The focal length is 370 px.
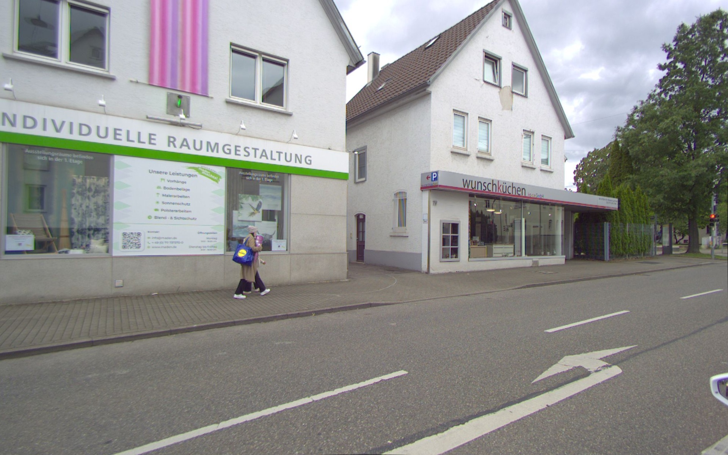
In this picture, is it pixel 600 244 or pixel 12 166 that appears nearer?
pixel 12 166

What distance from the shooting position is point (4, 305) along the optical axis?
274 inches

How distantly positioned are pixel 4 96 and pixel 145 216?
3.22 m

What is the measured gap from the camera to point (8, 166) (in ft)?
26.9

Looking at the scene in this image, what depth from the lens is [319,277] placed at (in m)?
11.1

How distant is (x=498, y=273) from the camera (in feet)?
43.2

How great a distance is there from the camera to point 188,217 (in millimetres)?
9103

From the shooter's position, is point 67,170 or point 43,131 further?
point 67,170

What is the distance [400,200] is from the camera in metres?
15.1

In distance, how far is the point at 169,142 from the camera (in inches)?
350

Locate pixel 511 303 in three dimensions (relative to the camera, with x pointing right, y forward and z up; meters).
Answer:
(3.19, 8.20, -1.55)

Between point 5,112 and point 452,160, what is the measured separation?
494 inches

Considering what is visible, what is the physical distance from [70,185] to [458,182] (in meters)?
11.5

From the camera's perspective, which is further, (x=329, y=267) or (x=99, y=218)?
(x=329, y=267)

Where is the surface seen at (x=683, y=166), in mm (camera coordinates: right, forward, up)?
(22084, 26064, 4298)

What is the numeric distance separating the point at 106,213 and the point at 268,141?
13.5 feet

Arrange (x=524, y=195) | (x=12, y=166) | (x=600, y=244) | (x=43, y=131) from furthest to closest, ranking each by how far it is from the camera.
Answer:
(x=600, y=244) > (x=524, y=195) > (x=12, y=166) > (x=43, y=131)

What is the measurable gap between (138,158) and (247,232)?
9.64 ft

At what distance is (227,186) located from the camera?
10.8 m

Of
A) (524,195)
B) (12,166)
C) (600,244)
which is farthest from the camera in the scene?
(600,244)

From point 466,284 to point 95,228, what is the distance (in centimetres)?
975

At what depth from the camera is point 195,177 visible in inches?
362

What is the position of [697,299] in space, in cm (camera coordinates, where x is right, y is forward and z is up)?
(741, 836, -149)
